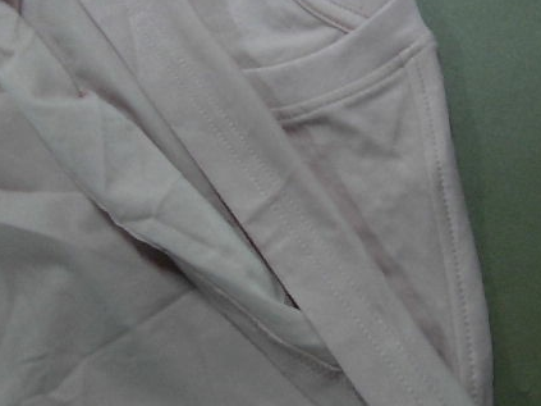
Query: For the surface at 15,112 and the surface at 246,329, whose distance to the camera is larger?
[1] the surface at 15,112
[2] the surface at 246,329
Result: [1] the surface at 15,112
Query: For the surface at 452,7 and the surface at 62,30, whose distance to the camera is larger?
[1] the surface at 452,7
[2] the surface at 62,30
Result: [2] the surface at 62,30
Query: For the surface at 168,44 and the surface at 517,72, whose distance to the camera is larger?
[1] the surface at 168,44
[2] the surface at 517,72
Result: [1] the surface at 168,44
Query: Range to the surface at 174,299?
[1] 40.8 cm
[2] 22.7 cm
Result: [2] 22.7 cm
